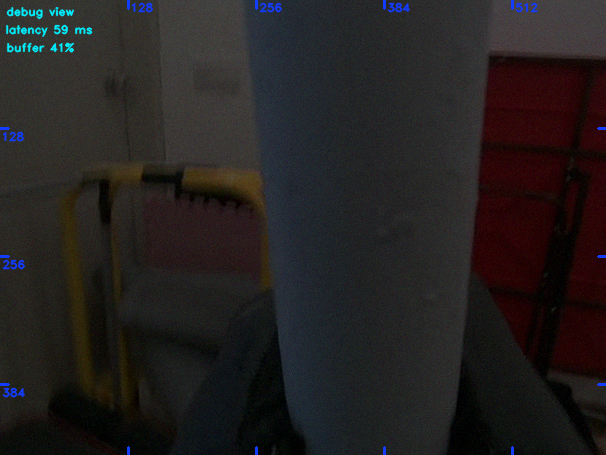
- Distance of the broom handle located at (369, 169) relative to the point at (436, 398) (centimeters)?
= 3.2
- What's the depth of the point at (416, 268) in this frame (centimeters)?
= 5.7
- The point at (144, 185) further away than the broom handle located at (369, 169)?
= Yes.
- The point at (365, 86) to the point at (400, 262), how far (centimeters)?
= 2.1
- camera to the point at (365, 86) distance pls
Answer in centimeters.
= 4.8
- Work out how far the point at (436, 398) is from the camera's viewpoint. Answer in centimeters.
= 6.2
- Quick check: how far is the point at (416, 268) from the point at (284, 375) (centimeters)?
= 2.4
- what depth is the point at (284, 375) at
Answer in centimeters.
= 6.5
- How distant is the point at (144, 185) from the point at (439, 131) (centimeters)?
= 111.0
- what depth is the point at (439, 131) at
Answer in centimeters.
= 5.1
